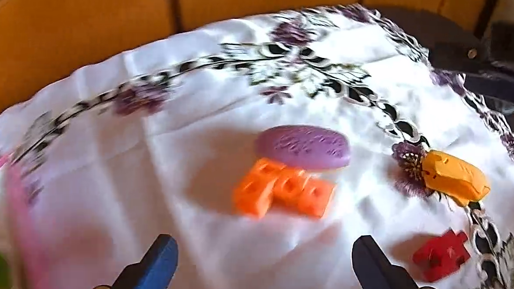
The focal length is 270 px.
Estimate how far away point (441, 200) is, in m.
0.196
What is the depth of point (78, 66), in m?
0.329
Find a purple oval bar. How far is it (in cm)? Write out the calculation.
Location: (308, 148)
Opposite edges: (255, 141), (350, 152)
Size in the image = sqrt((350 - 255)^2 + (152 - 141)^2) = 96 px
Actual size ≈ 7.3 cm
Depth = focal length * actual size / size in the image = 270 * 7.3 / 96 = 20.5 cm
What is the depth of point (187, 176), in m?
0.205
